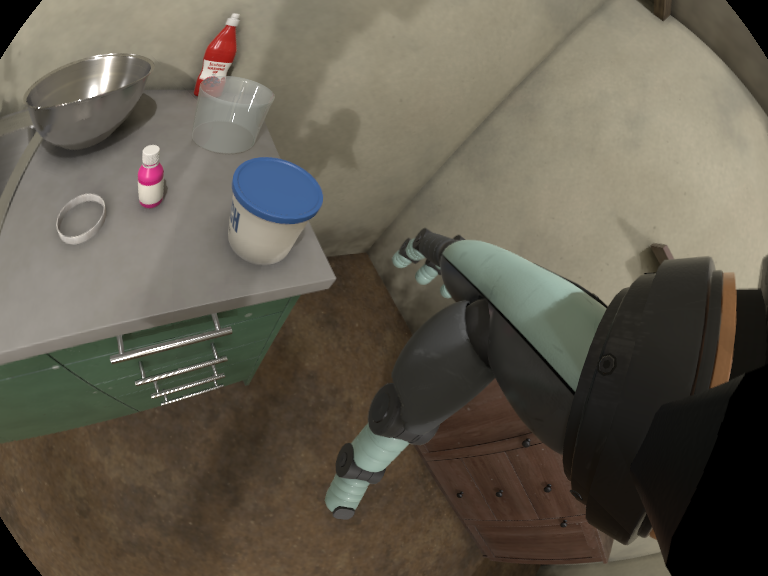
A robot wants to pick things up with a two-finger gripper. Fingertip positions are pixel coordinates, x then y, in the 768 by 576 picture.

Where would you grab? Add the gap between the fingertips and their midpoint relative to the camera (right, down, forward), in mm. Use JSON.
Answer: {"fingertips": [[128, 182], [172, 161]], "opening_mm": 71, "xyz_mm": [-296, -149, 228]}

